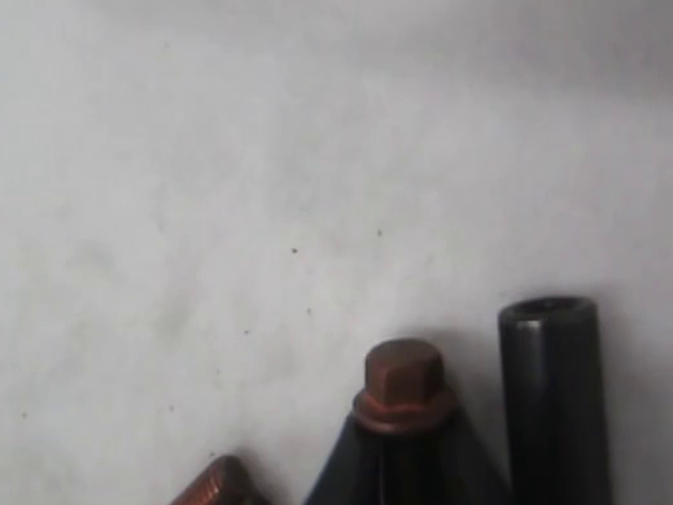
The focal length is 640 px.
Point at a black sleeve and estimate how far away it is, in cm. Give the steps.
Location: (554, 405)
Edges: (509, 441), (607, 432)
Size in pixels = √((607 - 509)² + (441 - 432)²) = 98 px
Physical size ≈ 1.6 cm
Depth = focal length · physical size / size in pixels = 640 · 1.6 / 98 = 10.4 cm
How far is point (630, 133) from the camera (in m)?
0.108
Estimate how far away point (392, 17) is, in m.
0.115
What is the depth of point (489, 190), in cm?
11.3
